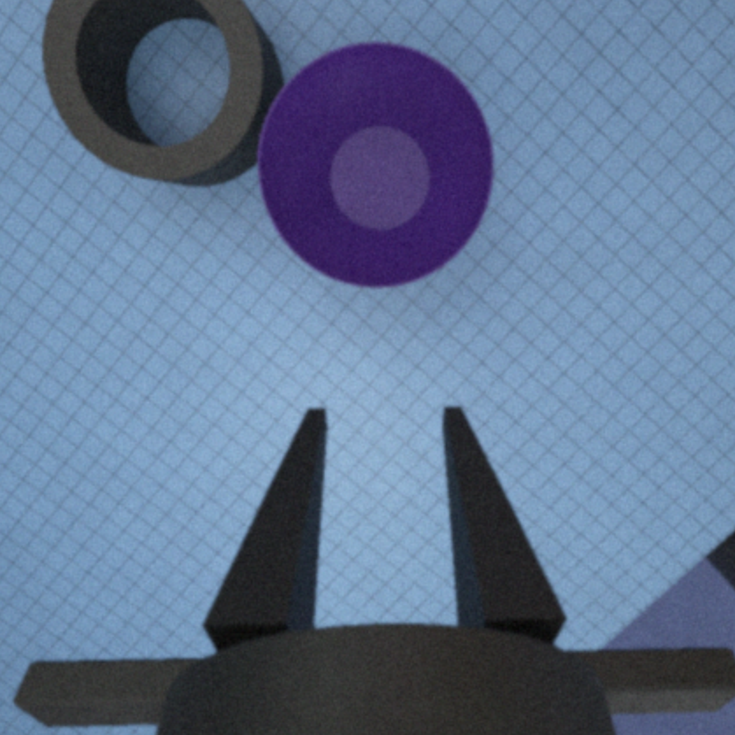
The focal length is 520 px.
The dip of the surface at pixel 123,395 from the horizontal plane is 0°.
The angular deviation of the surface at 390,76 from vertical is 31°.
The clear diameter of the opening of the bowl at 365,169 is 12 cm.
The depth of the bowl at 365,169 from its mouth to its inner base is 5 cm.
